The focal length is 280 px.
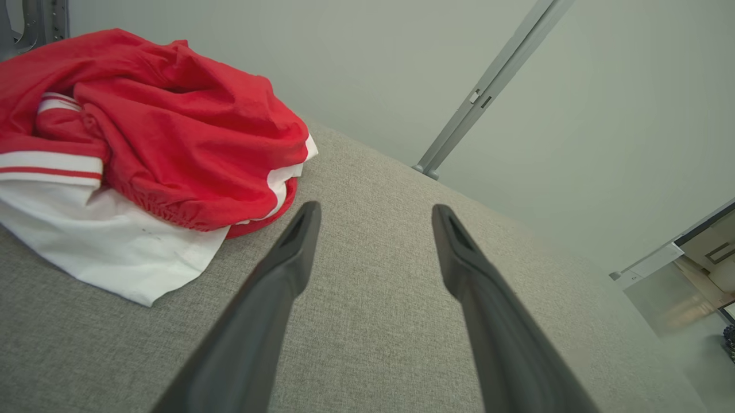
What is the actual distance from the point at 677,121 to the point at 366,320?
103.2 centimetres

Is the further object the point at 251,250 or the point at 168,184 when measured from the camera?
the point at 251,250

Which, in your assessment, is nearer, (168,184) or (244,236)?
(168,184)

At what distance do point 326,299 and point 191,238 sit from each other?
4.11 inches

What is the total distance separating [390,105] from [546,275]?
50.5 centimetres

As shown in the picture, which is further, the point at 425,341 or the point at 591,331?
the point at 591,331

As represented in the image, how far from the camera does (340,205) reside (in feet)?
0.971

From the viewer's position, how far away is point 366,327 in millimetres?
214

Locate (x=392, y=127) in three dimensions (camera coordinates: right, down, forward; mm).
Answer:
(68, -189, 742)

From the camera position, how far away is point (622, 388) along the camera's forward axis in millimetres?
317

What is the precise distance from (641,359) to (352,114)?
0.726 meters

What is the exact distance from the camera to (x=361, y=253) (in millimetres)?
262

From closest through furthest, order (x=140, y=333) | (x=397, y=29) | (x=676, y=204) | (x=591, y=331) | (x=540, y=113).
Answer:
(x=140, y=333) → (x=591, y=331) → (x=397, y=29) → (x=540, y=113) → (x=676, y=204)

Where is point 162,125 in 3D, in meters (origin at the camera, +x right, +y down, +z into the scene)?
(-0.121, -0.043, 0.161)

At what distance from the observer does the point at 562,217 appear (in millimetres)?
927

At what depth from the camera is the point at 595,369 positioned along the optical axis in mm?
314

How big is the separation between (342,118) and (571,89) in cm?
58.1

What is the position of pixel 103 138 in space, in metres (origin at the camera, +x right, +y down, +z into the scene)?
(-0.144, -0.032, 0.146)

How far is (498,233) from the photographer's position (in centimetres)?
44.4

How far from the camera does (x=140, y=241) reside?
0.535 ft

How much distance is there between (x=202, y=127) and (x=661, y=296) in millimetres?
2957

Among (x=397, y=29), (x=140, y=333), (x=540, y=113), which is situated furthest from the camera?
(x=540, y=113)

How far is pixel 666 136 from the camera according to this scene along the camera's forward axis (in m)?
0.743
